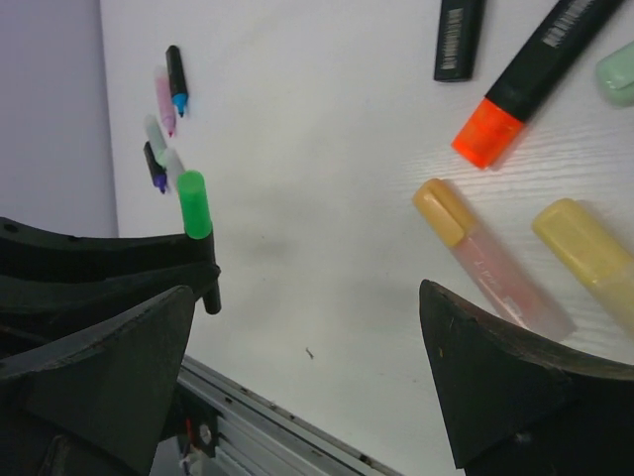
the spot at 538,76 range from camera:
19.2 centimeters
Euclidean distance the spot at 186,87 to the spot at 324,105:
26.3 centimeters
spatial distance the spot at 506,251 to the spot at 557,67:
9.7 centimeters
